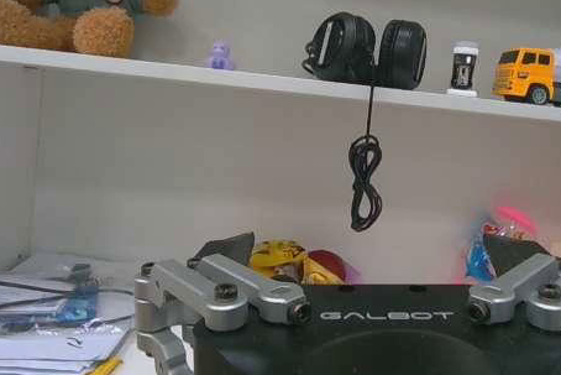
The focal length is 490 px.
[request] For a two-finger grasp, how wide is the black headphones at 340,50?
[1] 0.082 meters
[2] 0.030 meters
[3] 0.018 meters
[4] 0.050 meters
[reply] [1] 0.082 meters
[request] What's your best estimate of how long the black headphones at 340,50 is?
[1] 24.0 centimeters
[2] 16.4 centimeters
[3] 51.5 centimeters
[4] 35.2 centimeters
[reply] [2] 16.4 centimeters
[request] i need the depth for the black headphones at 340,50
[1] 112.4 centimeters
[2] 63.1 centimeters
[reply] [2] 63.1 centimeters
